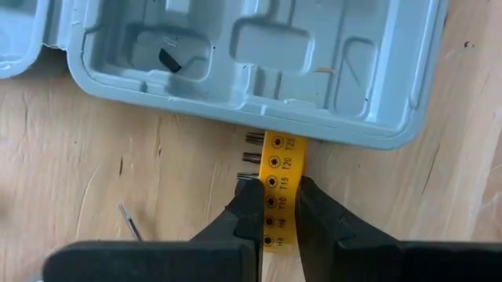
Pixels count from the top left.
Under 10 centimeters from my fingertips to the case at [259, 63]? Yep.
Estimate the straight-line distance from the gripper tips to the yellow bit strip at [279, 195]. 1.2 centimeters.
